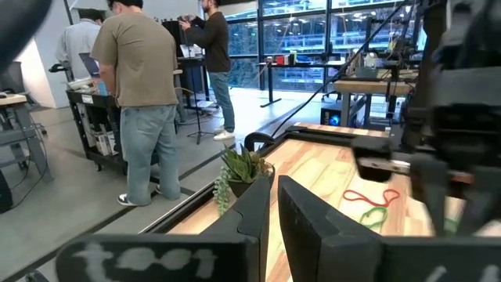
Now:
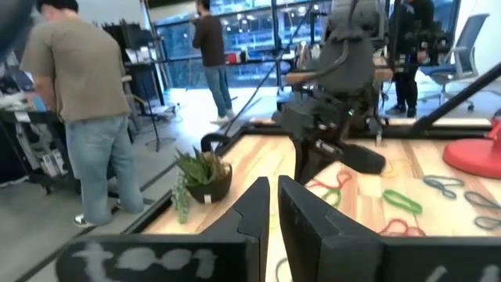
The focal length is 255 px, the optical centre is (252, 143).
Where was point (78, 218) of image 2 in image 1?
[122, 197]
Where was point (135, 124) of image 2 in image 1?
[180, 115]
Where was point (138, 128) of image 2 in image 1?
[182, 120]
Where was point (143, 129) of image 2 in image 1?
[187, 121]
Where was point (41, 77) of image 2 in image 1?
[106, 65]
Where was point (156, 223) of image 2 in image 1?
[195, 215]
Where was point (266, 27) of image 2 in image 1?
[318, 30]
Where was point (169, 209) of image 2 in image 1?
[209, 202]
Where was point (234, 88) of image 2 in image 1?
[278, 91]
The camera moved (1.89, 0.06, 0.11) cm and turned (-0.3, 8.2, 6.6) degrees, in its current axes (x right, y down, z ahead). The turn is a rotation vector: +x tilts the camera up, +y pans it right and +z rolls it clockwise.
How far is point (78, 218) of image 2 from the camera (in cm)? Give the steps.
Same point in image 1: (122, 197)
Lens distortion: small
Without the rotation = (122, 197) rotated by (0.3, -8.2, -6.6) degrees = (80, 218)
Shift in x = 80 - 78 = 2 px, too small to triangulate
Depth ~ 202.2 cm
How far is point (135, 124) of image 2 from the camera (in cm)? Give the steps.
Same point in image 1: (180, 115)
Lens distortion: small
Without the rotation = (180, 115) rotated by (0.3, -8.2, -6.6) degrees = (136, 123)
Shift in x = 136 - 135 = 1 px, too small to triangulate
Depth ~ 428.9 cm
